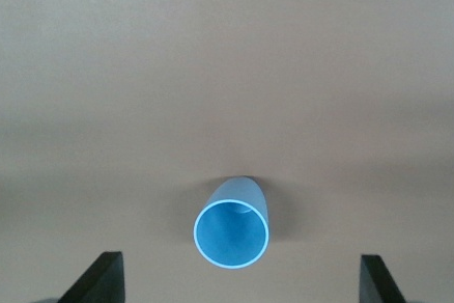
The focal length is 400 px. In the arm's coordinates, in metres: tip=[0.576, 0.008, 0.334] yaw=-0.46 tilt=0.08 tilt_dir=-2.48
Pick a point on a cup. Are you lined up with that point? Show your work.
Cup: pixel (231, 227)
Spot straight below the gripper: (269, 114)
Error right in the image ≈ -0.047 m
Error up in the image ≈ -0.132 m
Image right, in the arm's axes = (cos(yaw), sin(yaw)) = (cos(-0.46), sin(-0.46)) = (0.896, -0.444)
Image up, in the arm's axes = (-sin(yaw), cos(yaw)) = (0.444, 0.896)
Move = error right × image right + error up × image up = -0.047 × (0.896, -0.444) + (-0.132) × (0.444, 0.896) = (-0.101, -0.097) m
Target = tip + move = (0.576, 0.008) + (-0.101, -0.097) = (0.475, -0.089) m
Length of the move = √((-0.101)² + (-0.097)²) = 0.140 m
Lined up (within 0.02 m)? 0.140 ≥ 0.02, so no
